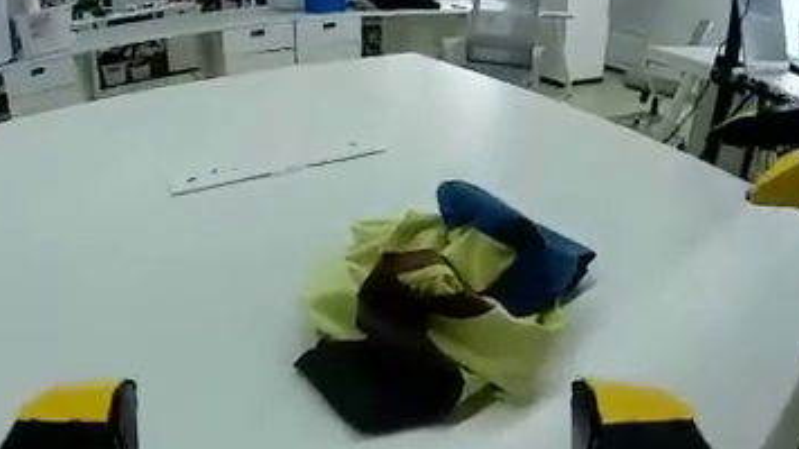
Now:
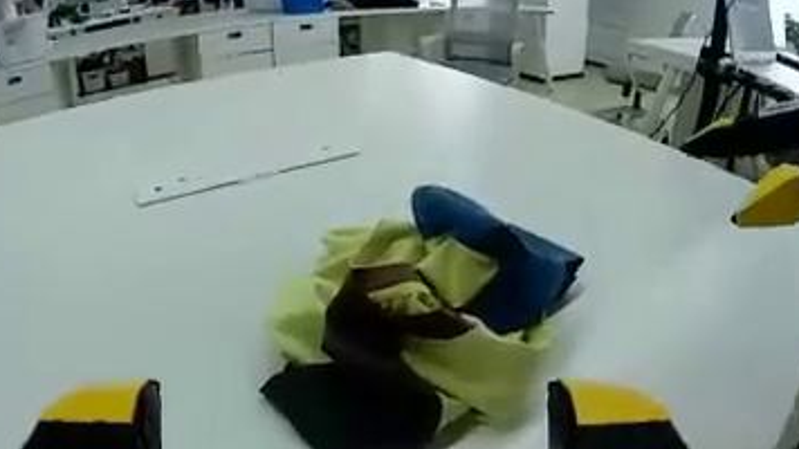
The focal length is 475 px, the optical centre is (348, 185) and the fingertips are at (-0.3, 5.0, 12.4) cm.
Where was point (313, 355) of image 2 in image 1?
[346, 332]
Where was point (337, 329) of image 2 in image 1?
[371, 308]
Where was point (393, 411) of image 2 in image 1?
[418, 385]
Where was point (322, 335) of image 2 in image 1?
[355, 314]
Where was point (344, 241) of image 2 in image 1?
[373, 230]
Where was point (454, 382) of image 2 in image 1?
[473, 358]
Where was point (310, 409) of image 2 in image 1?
[341, 382]
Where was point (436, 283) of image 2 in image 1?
[459, 268]
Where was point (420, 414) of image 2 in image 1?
[443, 388]
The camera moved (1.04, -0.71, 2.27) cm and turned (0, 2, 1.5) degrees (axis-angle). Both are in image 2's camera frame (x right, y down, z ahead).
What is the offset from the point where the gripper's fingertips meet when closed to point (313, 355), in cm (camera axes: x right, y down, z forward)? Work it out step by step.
Same point in image 1: (346, 332)
Lens distortion: too large to triangulate
Depth by eye ~ 27.7 cm
Right of the camera ~ -2.2 cm
Down from the camera ~ 10.4 cm
From the fingertips = (right, down, depth) - fingertips = (-2.2, 10.4, 27.7) - (-0.3, 5.0, 12.4) = (-1.9, 5.4, 15.3) cm
If I closed now, would that point be between the fingertips? no
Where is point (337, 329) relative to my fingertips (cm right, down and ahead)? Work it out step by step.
Same point in image 1: (371, 308)
Lens distortion: too large to triangulate
Depth by eye ~ 26.7 cm
Right of the camera ~ -0.6 cm
Down from the camera ~ 8.4 cm
From the fingertips = (right, down, depth) - fingertips = (-0.6, 8.4, 26.7) - (-0.3, 5.0, 12.4) = (-0.3, 3.4, 14.3) cm
If I closed now, would that point be between the fingertips? no
